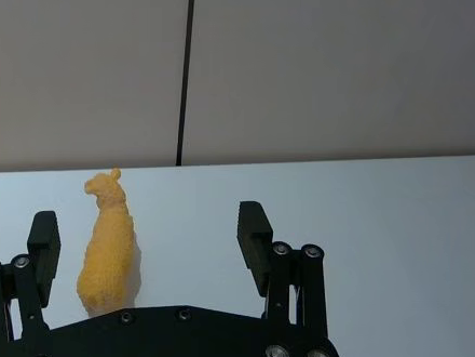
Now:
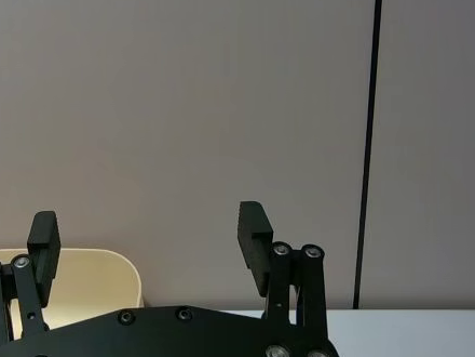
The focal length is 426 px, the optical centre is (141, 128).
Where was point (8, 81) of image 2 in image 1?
out of view
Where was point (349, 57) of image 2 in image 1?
out of view
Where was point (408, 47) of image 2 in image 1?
out of view
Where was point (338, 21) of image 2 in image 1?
out of view
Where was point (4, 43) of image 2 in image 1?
out of view
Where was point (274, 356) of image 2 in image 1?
on the gripper
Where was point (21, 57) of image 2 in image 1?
out of view
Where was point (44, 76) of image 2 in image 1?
out of view
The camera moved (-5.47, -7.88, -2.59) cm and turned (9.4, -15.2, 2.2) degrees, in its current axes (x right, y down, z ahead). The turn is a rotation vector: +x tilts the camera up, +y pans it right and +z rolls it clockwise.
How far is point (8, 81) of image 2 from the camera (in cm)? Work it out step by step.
Match in image 1: out of view, so can't triangulate
Estimated depth: about 33.5 cm
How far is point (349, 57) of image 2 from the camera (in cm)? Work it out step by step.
Match in image 1: out of view, so can't triangulate
Estimated depth: about 29.4 cm
